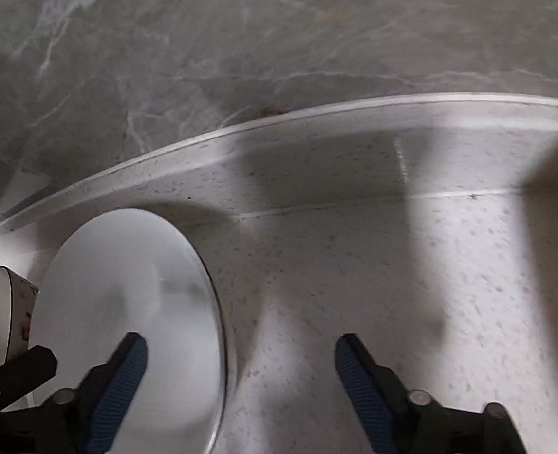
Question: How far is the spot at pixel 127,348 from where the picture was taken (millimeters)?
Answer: 87 millimeters

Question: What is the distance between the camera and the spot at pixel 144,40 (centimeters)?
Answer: 9.2 centimeters

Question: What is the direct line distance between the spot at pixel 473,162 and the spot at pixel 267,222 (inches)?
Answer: 5.2 inches

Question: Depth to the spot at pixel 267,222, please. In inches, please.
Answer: 7.6 inches

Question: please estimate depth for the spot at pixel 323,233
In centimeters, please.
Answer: 17.9 centimeters

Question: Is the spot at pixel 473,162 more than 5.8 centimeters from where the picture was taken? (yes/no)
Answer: yes

